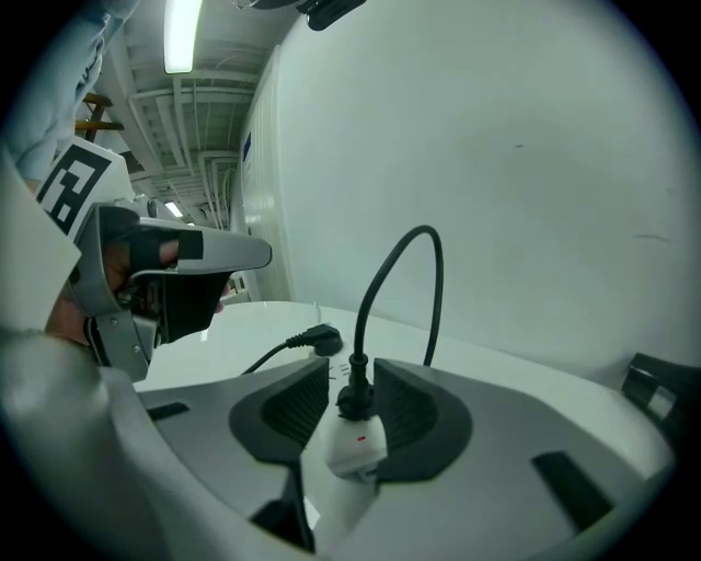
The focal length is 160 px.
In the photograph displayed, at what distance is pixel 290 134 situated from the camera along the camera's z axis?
36.3cm

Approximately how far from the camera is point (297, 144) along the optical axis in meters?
0.351

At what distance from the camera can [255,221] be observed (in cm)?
79.1

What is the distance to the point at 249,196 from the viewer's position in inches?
31.99

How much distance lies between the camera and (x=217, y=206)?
1627 millimetres

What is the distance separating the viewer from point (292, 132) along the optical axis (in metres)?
0.353

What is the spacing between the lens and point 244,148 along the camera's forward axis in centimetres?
74.2

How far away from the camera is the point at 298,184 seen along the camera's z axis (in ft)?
1.295

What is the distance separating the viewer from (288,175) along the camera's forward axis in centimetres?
42.4
